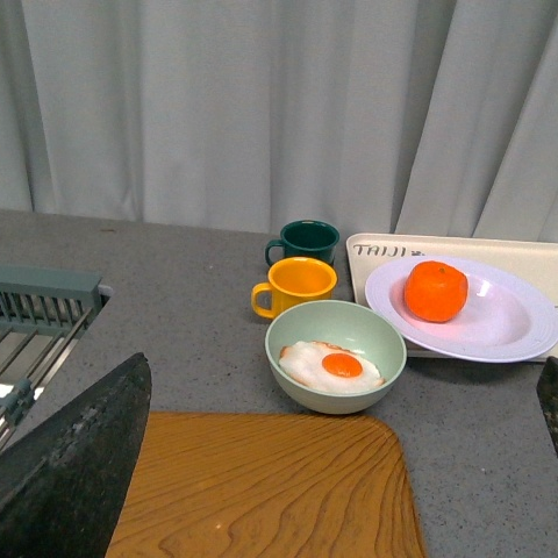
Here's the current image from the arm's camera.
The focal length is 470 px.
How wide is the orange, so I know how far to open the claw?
2.8 in
